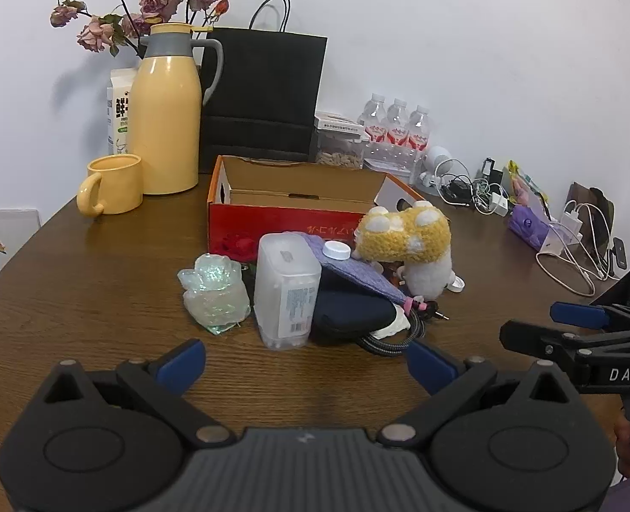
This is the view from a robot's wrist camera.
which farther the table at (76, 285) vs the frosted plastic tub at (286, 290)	the table
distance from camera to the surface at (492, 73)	0.720 meters
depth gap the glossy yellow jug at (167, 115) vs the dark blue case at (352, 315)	0.194 meters
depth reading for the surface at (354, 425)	0.216 meters
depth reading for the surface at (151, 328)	0.263 meters
